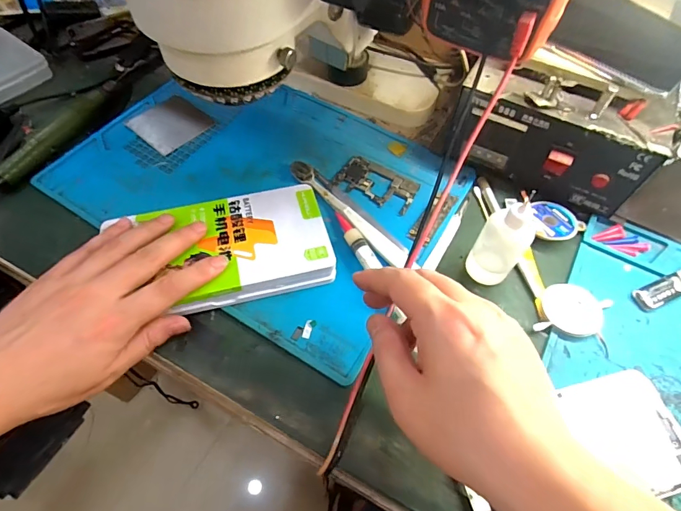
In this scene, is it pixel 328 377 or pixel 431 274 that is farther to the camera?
pixel 328 377

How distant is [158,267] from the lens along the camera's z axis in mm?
299

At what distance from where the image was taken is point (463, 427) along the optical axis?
18.1 cm

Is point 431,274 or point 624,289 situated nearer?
point 431,274

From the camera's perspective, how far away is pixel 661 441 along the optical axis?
272mm

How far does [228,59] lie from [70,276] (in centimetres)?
17.8

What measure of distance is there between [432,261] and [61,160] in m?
0.364

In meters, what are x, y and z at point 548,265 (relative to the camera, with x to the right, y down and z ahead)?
(0.178, 0.008, 0.350)

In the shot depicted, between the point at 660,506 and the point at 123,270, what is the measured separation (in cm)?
32.4

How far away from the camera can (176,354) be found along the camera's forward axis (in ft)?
0.984

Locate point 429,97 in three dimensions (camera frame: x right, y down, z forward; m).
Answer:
(0.094, -0.167, 0.431)

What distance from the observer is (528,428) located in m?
0.174

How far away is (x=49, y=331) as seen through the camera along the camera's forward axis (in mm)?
253

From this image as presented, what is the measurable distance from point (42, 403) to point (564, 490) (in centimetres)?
28.1

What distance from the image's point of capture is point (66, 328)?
0.256 m

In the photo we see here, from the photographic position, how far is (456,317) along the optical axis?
194mm

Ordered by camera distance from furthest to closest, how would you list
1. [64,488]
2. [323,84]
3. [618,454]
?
[64,488] → [323,84] → [618,454]

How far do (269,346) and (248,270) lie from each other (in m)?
0.059

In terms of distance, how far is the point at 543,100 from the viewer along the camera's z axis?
12.67 inches

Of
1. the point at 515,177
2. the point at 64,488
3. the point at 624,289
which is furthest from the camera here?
the point at 64,488

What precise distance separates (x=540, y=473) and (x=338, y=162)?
12.32 inches

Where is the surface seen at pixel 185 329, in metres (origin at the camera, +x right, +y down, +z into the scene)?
(-0.113, 0.054, 0.299)

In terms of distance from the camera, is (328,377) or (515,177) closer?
(328,377)
